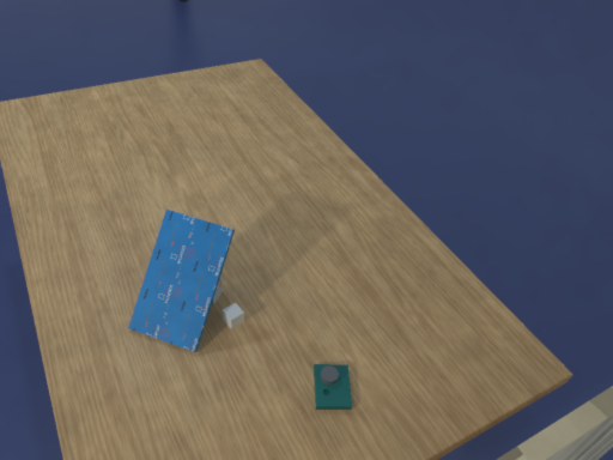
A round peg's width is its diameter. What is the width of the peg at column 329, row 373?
0.028 m
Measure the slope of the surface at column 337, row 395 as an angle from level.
0 degrees
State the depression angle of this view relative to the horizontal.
44 degrees
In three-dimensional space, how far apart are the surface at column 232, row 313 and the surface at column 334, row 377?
0.206 m
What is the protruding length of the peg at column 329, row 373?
0.010 m
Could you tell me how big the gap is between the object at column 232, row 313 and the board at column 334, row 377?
0.149 m
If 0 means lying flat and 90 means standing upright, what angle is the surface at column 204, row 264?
42 degrees
